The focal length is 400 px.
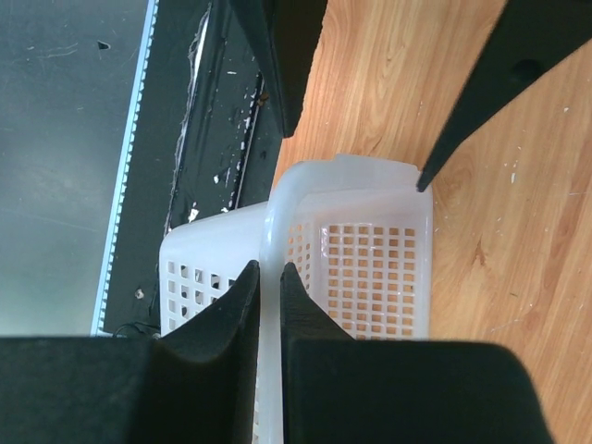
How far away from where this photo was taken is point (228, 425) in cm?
6.3

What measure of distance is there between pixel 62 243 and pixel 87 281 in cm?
5.0

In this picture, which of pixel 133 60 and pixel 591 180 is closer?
pixel 591 180

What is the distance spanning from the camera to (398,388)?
3.2 centimetres

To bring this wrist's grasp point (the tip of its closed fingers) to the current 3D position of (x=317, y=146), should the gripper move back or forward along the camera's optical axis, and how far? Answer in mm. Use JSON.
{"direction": "forward", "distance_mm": 230}

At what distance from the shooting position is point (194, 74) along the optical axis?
0.390 metres

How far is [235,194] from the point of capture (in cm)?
39.9

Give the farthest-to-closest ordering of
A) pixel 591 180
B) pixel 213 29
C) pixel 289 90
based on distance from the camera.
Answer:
pixel 213 29 → pixel 591 180 → pixel 289 90

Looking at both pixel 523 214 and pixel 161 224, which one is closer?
pixel 523 214

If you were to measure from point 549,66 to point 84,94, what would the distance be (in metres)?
0.433

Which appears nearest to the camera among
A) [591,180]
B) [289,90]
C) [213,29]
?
[289,90]

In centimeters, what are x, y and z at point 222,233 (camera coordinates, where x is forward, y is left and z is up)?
(18.0, 3.3, -0.5)

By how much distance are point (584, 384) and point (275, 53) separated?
399 mm

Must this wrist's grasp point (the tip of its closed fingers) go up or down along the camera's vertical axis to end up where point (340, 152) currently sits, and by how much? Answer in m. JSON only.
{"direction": "up", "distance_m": 0.084}

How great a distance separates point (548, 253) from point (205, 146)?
33.4cm

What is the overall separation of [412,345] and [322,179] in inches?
5.41

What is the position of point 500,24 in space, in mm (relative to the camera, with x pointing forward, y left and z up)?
(93, -48, 46)

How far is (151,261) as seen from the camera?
1.363ft

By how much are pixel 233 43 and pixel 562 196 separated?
1.088 feet

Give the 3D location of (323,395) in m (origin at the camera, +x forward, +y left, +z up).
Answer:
(0.031, -0.002, -0.014)

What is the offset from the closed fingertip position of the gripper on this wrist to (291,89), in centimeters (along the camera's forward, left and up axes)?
(2.3, -0.7, 7.6)

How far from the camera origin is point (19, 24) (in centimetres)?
41.4

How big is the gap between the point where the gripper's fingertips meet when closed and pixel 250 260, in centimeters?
1.0

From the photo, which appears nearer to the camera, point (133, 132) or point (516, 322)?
point (516, 322)

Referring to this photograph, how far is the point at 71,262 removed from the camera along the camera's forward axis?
0.432 metres

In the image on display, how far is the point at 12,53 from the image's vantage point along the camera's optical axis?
0.419 metres

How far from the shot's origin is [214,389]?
0.164 feet
